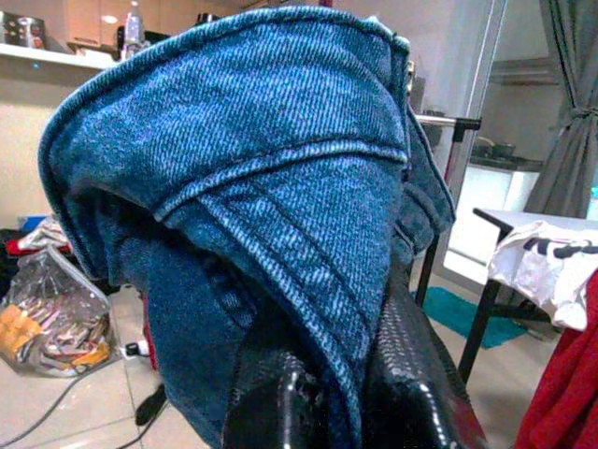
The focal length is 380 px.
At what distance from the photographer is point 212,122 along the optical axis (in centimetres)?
6.8

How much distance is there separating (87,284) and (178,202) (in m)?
1.31

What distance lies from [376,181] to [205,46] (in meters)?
0.04

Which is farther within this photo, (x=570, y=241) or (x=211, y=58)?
(x=570, y=241)

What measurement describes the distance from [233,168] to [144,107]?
0.02m

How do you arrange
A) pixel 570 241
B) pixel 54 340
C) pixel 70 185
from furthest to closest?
pixel 54 340, pixel 570 241, pixel 70 185

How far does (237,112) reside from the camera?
6.8 cm

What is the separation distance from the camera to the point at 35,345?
111.4cm

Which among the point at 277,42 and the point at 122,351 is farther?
the point at 122,351

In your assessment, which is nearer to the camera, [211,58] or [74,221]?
[211,58]

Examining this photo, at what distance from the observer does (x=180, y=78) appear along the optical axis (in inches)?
2.68

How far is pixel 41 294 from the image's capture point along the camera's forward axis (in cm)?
122.8

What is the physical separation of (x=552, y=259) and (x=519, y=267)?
9.3cm

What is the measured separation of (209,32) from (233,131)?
0.02 metres

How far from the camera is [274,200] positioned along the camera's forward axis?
0.06 meters

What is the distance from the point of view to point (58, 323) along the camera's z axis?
1.16m

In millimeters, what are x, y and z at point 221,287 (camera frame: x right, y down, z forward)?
(-18, 17, 89)

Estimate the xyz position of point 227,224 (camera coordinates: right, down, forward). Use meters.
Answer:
(-0.012, 0.001, 0.064)

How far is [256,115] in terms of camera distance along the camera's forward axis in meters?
0.07

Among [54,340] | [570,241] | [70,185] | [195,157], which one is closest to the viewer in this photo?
[195,157]

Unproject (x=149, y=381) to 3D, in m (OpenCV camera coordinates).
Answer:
(-0.465, 0.512, 1.154)

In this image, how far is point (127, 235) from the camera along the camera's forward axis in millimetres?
107
